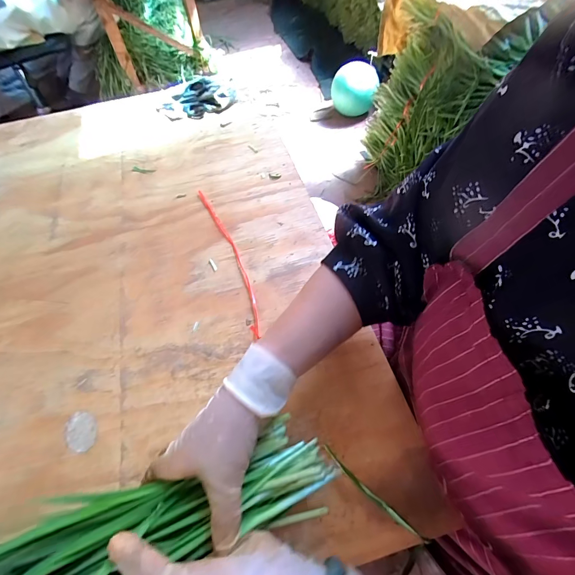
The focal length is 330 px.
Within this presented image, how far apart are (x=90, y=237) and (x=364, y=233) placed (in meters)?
0.446

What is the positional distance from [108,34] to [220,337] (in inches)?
64.17

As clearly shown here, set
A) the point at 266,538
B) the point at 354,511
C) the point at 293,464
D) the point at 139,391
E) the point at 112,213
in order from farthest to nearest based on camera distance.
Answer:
the point at 112,213 → the point at 139,391 → the point at 354,511 → the point at 293,464 → the point at 266,538

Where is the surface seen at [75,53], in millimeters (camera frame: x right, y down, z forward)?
(-979, -1078, 1511)

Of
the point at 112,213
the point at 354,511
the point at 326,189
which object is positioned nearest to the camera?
the point at 354,511

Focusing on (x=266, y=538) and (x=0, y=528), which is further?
(x=0, y=528)

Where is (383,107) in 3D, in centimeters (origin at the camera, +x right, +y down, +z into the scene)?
(32.8, -61.5, 112.2)

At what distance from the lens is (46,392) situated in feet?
1.271

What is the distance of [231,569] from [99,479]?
0.204 meters

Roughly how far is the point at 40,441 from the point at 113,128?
24.40 inches

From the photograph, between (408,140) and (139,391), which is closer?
(139,391)

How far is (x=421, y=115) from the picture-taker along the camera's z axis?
35.70 inches

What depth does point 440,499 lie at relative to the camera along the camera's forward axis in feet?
0.999

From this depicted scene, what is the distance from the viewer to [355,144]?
166.4 cm

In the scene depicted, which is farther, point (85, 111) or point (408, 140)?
point (408, 140)

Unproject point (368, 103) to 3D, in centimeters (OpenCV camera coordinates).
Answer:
(41.0, -93.1, 166.2)

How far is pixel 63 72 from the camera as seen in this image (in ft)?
5.327

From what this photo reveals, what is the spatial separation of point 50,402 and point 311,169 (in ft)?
4.961

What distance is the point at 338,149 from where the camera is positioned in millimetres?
1648

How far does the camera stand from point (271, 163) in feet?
1.963

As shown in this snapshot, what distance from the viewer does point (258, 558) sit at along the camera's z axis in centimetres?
21.0

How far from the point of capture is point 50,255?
19.99 inches

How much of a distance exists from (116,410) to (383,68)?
2057 mm
